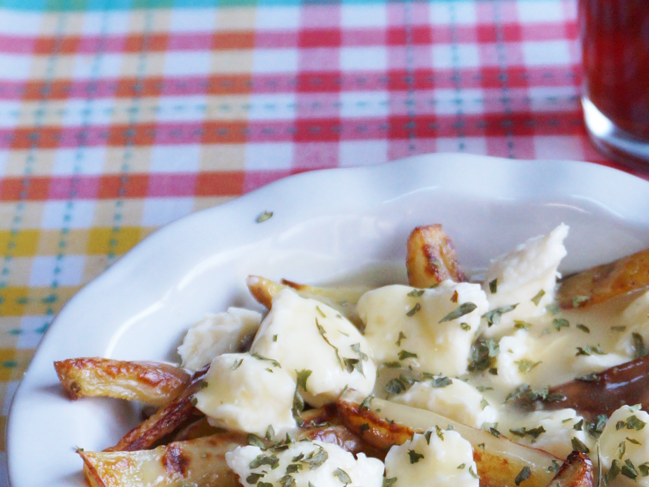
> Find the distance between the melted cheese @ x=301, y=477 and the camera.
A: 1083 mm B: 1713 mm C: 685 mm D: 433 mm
D: 433 mm
